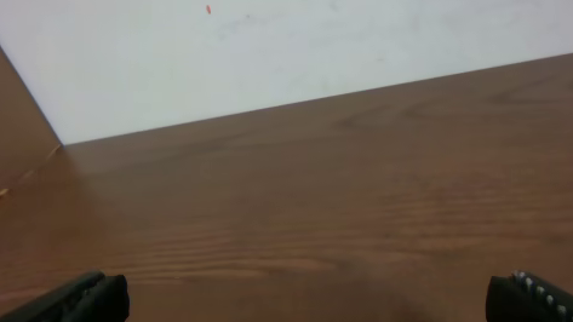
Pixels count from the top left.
Input: Estimate the camera's range to pixel column 80, row 268. Tell me briefly.
Output: Approximately 42 cm.
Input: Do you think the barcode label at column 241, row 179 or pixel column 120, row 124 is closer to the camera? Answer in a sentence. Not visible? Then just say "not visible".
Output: not visible
Input: Measure the straight-line distance from pixel column 255, row 311 to pixel column 99, row 47. Tell me briefly.
Output: Best guess: 52 cm.
